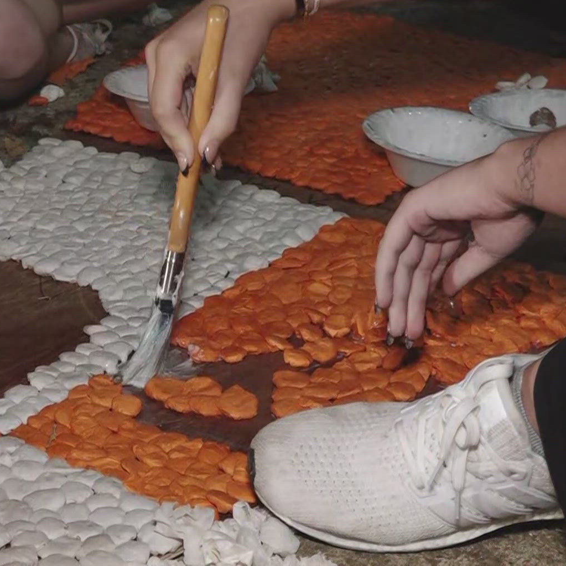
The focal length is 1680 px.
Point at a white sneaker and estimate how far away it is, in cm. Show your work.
Position in the image: (409, 467)
Edge pixels: (256, 484), (540, 457)
Size in pixels = sqrt((540 - 256)^2 + (484 - 457)^2) = 285 px
Actual size ≈ 17.8 cm
Distance from the camera = focal length * actual size / size in pixels = 1680 * 17.8 / 285 = 104.9 cm
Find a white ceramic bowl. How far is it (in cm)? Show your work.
Position in the image: (431, 140)
Edge pixels: (367, 136), (514, 138)
Size in pixels = sqrt((514 - 367)^2 + (138 - 136)^2) = 147 px
Actual size ≈ 12.7 cm
Distance from the camera = focal length * actual size / size in pixels = 1680 * 12.7 / 147 = 145.1 cm
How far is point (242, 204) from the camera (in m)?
1.42
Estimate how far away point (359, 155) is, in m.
1.50
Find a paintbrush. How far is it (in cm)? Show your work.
Position in the image: (179, 216)
Edge pixels: (144, 385), (224, 6)
Size in pixels = sqrt((224 - 144)^2 + (385 - 6)^2) = 387 px
Actual size ≈ 26.5 cm
Distance from the camera = focal length * actual size / size in pixels = 1680 * 26.5 / 387 = 115.0 cm
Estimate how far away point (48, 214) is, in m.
1.42
